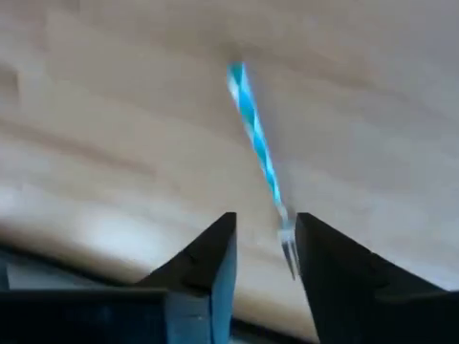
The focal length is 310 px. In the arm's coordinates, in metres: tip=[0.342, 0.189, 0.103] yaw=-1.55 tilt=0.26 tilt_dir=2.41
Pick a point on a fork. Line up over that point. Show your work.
Fork: pixel (256, 143)
Where the gripper would land: (290, 117)
Error right in the image ~ -0.021 m
Error up in the image ~ -0.018 m
Image right, in the arm's axes = (cos(yaw), sin(yaw)) = (cos(-1.55), sin(-1.55)) = (0.021, -1.000)
Image up, in the arm's axes = (-sin(yaw), cos(yaw)) = (1.000, 0.021)
Move = error right * image right + error up * image up = -0.021 * (0.021, -1.000) + (-0.018) * (1.000, 0.021) = (-0.018, 0.021) m
New position = tip + move = (0.342, 0.189) + (-0.018, 0.021) = (0.324, 0.210) m
Distance to move = sqrt((-0.018)**2 + 0.021**2) = 0.028 m
Lined up already (within 0.02 m)? 0.028 >= 0.02, so no
